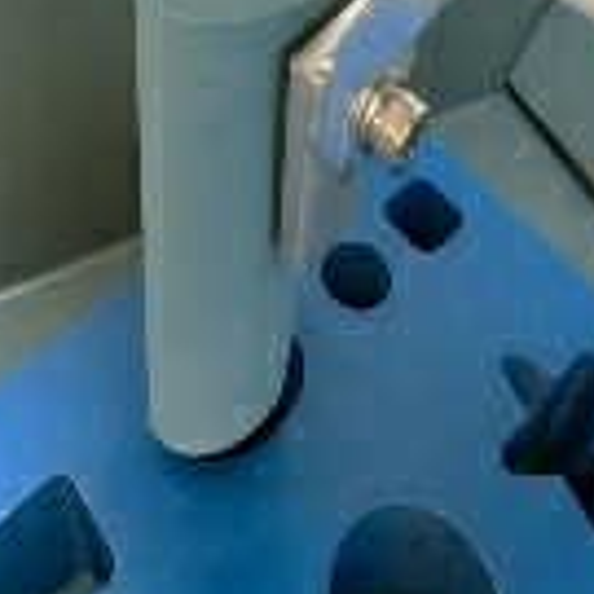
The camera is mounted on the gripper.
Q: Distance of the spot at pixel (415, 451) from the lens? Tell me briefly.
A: About 7.7 in from the camera.
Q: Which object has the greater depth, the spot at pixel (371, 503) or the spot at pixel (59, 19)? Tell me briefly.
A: The spot at pixel (59, 19), by depth.
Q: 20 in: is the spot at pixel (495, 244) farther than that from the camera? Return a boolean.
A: False
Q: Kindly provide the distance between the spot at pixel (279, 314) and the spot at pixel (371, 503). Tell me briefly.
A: Looks like 2.1 in.
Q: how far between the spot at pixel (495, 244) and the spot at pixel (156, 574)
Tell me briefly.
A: ~5.4 in
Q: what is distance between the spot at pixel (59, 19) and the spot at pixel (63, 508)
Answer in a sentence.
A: I'd say 5.2 in.
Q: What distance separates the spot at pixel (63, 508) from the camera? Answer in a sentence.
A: It's 7.4 in away.
